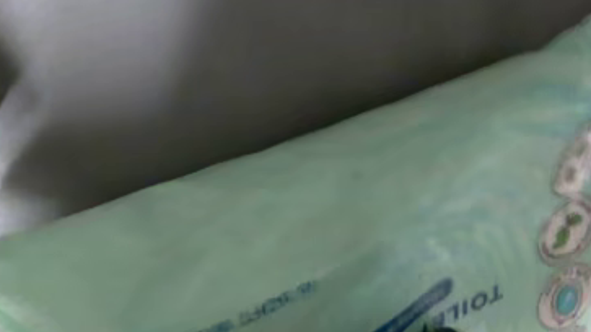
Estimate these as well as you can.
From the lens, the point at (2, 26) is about 6.9 cm away.
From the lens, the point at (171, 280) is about 6.6 cm away.
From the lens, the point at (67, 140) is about 7.6 cm away.
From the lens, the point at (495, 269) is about 9.0 cm away.
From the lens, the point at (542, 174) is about 9.1 cm away.
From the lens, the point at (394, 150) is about 8.1 cm away.
